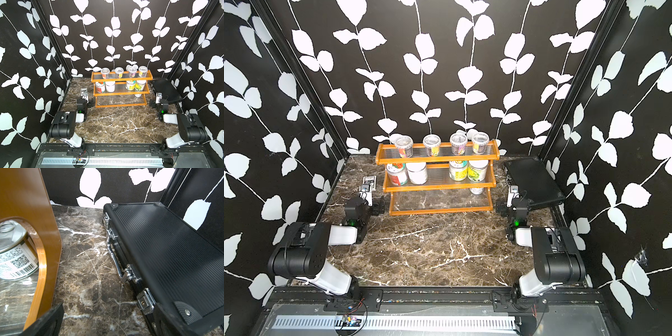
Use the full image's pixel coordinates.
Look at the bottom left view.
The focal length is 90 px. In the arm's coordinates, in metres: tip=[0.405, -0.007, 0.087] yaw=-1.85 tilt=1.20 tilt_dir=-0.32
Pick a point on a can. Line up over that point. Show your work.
Can: at (1, 250)
Spot straight below the gripper: (102, 321)
Gap right in the image ~ -0.132 m
Gap up in the image ~ 0.053 m
Image right, in the arm's axes = (cos(yaw), sin(yaw)) = (cos(-1.85), sin(-1.85)) = (-0.276, -0.961)
Image up, in the arm's axes = (-sin(yaw), cos(yaw)) = (0.961, -0.276)
Move = gap right * image right + gap up * image up = -0.132 * (-0.276, -0.961) + 0.053 * (0.961, -0.276) = (0.087, 0.112) m
Target = tip + move = (0.405, -0.007) + (0.087, 0.112) = (0.492, 0.105) m
Length of the move = sqrt(0.087**2 + 0.112**2) = 0.142 m
Lined up before the move (within 0.02 m)? 0.142 >= 0.02, so no
